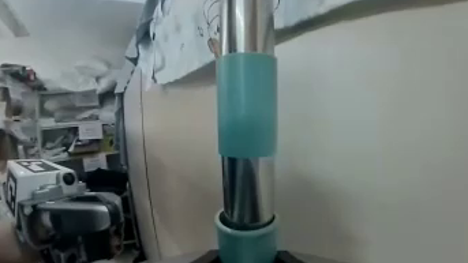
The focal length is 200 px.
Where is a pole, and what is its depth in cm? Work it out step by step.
Pixel: (246, 109)
Endpoints: (218, 124), (276, 124)
Apparent span = 276 - 218 = 58 px
True span ≈ 2.7 cm
Distance from the camera = focal length * true span / apparent span = 200 * 2.7 / 58 = 9.3 cm
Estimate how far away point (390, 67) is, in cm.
11.8
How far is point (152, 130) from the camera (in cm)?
78.5
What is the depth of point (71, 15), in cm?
150.8
